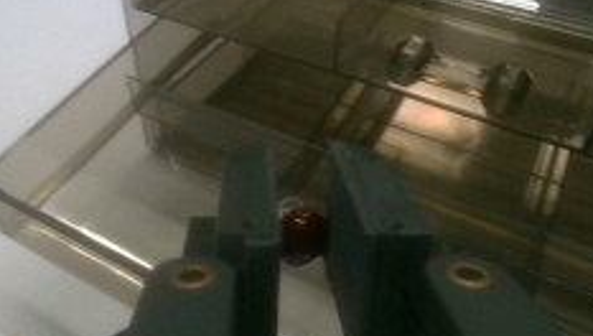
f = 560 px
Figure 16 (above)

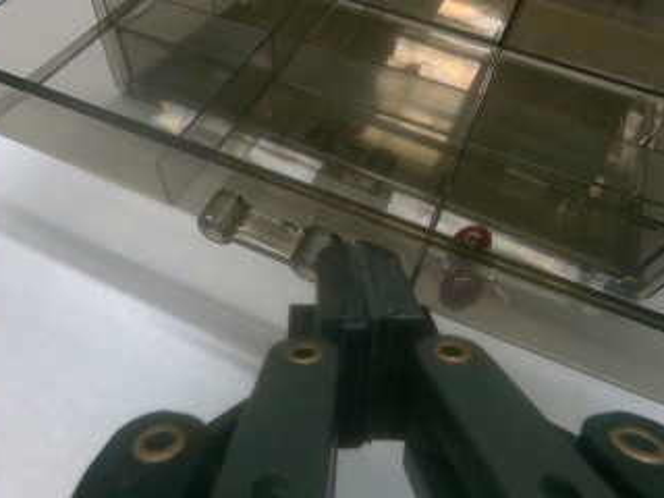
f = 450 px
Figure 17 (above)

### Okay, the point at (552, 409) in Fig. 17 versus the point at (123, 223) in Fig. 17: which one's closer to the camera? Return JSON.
{"estimate": "point at (552, 409) in Fig. 17"}

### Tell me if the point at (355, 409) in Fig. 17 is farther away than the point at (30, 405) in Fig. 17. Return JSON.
{"estimate": false}

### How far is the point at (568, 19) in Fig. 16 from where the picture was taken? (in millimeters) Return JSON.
{"estimate_mm": 134}

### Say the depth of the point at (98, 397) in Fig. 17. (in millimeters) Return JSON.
{"estimate_mm": 129}

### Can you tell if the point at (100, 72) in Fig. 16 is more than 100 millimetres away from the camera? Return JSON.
{"estimate": true}

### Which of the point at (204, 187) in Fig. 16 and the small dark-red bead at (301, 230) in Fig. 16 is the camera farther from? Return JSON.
{"estimate": "point at (204, 187) in Fig. 16"}

